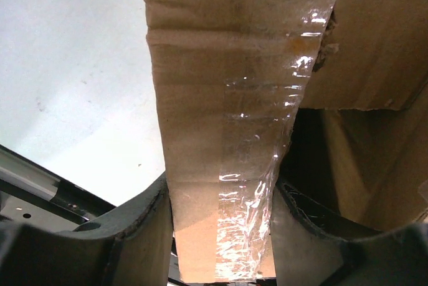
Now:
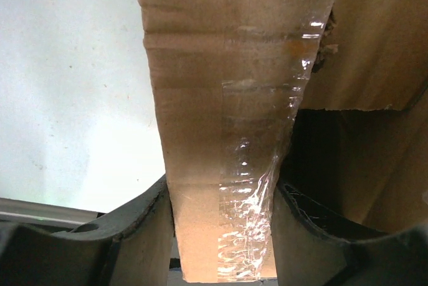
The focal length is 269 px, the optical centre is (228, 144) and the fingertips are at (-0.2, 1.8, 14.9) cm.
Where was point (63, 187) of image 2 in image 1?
[52, 139]
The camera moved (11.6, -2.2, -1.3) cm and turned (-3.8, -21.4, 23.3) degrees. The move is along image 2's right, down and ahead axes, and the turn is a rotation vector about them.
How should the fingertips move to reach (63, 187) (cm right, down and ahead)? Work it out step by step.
Same point in image 1: (52, 139)
Lens distortion: small
Without the rotation = (52, 139) rotated by (3.8, 21.4, -23.3) degrees = (177, 165)
Shift in x = 177 - 63 = 114 px
Pixels from centre = 177 - 228 = -51 px
Depth = (focal length × move right - pixels from centre × move ahead) / shift = (269 × 11.6 - (-51) × (-1.3)) / 114 = (3120.4 - 66.3) / 114 = 3054.1 / 114 = 26.8 cm
Right of the camera ≈ -16.7 cm
Down from the camera ≈ 4.3 cm
Offset = (right, down, depth) - fingertips = (-16.7, 4.3, 26.8) - (-0.2, 1.8, 14.9) = (-16.5, 2.5, 11.9) cm
Between the fingers? no
